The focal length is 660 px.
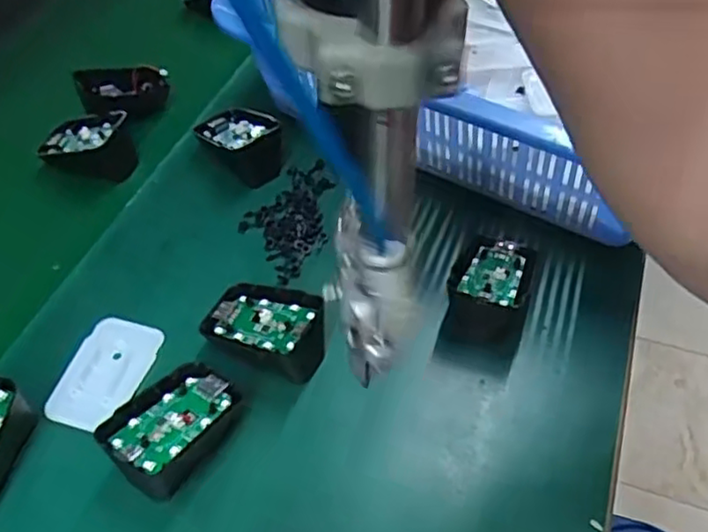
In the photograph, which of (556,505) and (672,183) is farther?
(556,505)

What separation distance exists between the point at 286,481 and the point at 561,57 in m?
0.240

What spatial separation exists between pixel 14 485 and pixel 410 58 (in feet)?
1.059

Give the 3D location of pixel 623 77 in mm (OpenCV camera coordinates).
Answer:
(83, -58, 203)

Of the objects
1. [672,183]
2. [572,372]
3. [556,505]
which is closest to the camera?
[672,183]

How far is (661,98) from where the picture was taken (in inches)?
8.15

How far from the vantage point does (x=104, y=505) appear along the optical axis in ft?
1.127

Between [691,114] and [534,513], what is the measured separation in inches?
8.26

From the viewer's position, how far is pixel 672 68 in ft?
0.649

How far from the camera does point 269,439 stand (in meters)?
0.347

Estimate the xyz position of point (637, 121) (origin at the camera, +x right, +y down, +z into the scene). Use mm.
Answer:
(93, -47, 215)

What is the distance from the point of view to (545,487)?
1.108ft

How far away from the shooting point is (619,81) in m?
0.204

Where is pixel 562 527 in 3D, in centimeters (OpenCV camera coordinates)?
(10.3, 12.9, 32.5)

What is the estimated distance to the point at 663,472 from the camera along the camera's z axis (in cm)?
106.6

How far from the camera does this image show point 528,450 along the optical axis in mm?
351

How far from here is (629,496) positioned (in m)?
1.059

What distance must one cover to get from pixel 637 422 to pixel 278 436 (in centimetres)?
92.4

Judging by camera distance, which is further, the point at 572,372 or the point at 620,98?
the point at 572,372

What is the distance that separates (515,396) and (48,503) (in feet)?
0.841

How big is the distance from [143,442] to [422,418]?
0.146 meters

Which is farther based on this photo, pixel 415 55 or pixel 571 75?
pixel 571 75

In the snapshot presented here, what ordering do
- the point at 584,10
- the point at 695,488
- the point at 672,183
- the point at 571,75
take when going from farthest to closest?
the point at 695,488 > the point at 672,183 > the point at 571,75 > the point at 584,10
